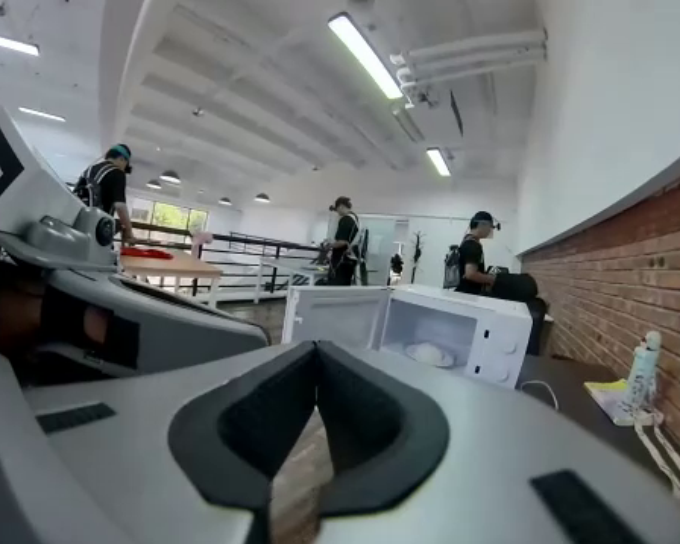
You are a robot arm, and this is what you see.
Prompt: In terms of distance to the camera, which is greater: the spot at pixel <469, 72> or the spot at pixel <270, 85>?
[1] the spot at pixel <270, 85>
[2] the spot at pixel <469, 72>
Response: 1

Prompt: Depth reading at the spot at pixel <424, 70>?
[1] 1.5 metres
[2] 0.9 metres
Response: 1

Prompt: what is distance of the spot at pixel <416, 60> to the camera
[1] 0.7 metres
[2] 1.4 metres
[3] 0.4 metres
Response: 2

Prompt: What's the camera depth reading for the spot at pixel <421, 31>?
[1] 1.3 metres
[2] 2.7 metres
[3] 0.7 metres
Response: 1

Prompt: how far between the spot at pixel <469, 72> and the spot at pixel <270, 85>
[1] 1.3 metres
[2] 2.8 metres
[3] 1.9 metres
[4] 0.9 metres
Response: 2

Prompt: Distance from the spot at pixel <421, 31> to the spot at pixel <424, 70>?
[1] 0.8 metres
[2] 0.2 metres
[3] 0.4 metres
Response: 3

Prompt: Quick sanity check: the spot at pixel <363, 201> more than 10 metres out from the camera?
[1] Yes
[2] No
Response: 2

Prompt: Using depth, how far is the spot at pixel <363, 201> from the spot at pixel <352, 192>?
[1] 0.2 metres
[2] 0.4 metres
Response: 2

